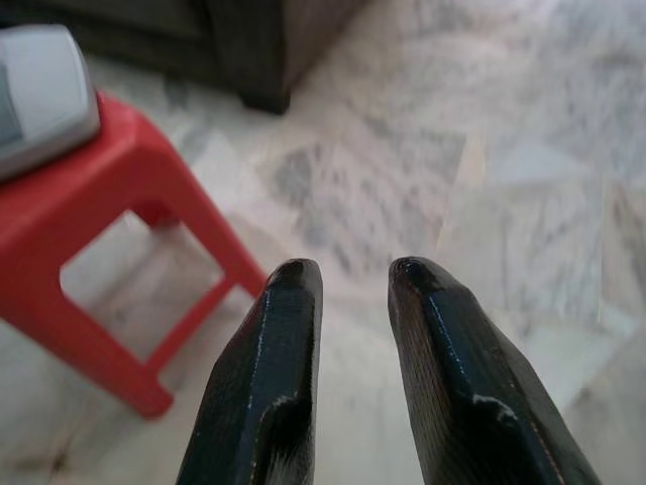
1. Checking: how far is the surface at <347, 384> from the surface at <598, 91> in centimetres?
103.2 cm
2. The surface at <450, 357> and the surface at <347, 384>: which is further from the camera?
the surface at <347, 384>
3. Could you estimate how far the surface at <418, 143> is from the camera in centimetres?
104.9 cm
